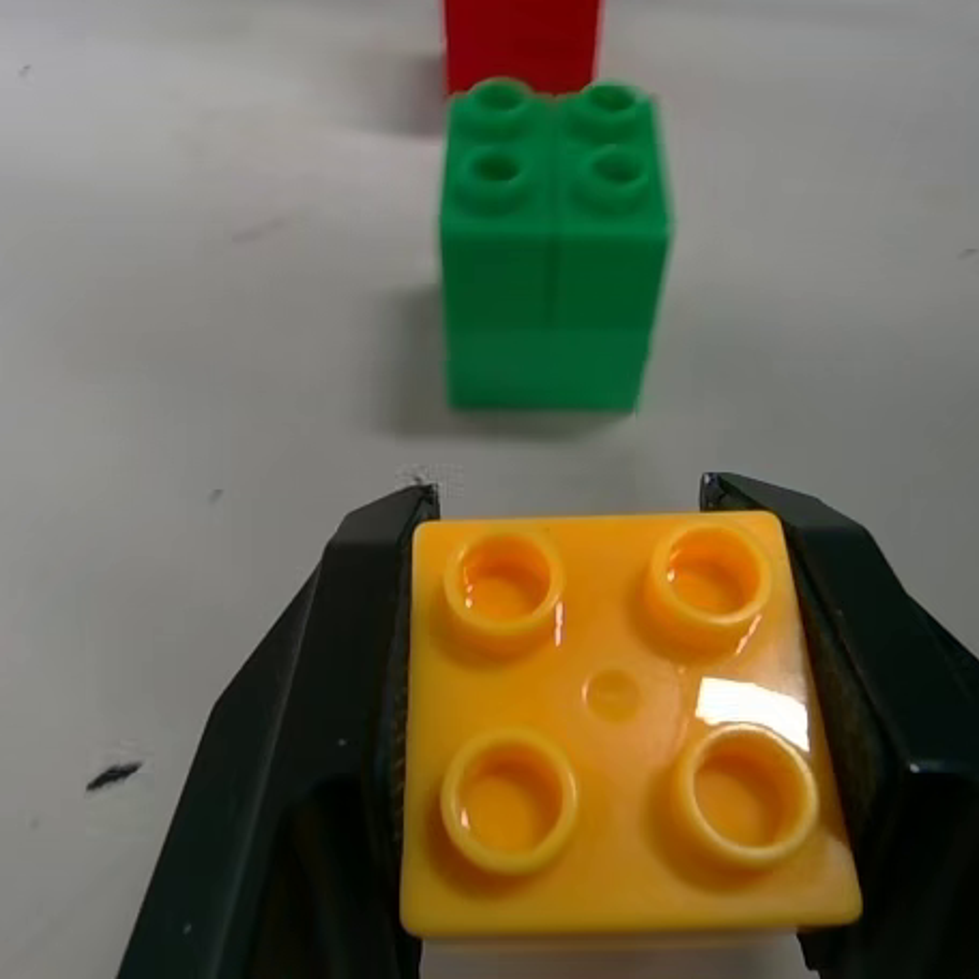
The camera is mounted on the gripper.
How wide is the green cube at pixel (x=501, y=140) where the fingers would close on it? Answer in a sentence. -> My estimate is 1.5 centimeters.
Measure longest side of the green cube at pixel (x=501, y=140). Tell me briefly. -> close to 3.7 centimeters
